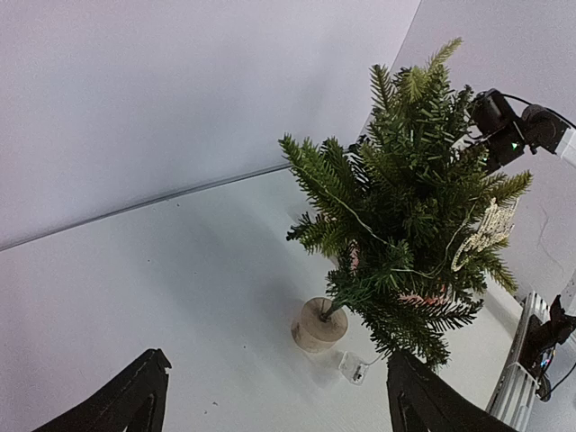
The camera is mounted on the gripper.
* **offset from gripper axis to the tree:** Right 83 millimetres and up 8 millimetres.
* **lateral move to align with the glittery silver script ornament:** Right 188 millimetres.
* **fingertip plane to the glittery silver script ornament:** 133 millimetres.
